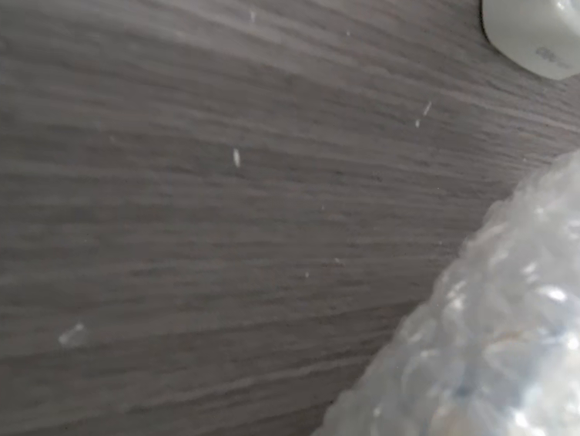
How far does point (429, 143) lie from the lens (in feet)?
0.46

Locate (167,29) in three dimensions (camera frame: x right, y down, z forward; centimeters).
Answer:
(-2.0, -3.0, 9.7)

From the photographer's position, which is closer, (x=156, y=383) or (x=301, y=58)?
(x=156, y=383)

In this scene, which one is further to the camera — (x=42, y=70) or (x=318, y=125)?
(x=318, y=125)

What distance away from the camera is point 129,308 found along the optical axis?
0.09 meters

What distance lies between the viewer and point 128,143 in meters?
0.09

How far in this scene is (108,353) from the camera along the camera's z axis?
0.09 meters

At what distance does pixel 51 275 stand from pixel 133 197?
1.7cm

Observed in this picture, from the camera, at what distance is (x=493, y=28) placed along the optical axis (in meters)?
0.15

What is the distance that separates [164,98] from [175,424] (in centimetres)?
5.4

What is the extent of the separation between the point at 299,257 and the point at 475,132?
0.07 metres

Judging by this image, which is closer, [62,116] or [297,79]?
[62,116]

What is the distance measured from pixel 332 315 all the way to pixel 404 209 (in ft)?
0.11

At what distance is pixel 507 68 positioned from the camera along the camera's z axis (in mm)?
163

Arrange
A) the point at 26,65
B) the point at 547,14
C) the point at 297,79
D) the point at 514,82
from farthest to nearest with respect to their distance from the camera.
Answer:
the point at 514,82 > the point at 547,14 > the point at 297,79 > the point at 26,65

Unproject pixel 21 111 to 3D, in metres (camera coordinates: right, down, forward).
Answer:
(-0.038, -0.014, 0.084)

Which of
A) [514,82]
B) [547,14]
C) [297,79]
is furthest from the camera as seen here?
[514,82]

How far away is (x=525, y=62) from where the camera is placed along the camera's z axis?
164 mm

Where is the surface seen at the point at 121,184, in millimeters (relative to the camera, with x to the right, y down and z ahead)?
(-27, -5, 91)

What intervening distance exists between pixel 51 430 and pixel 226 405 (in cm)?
3.1

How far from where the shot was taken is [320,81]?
0.383ft

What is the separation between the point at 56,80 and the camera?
0.09 metres
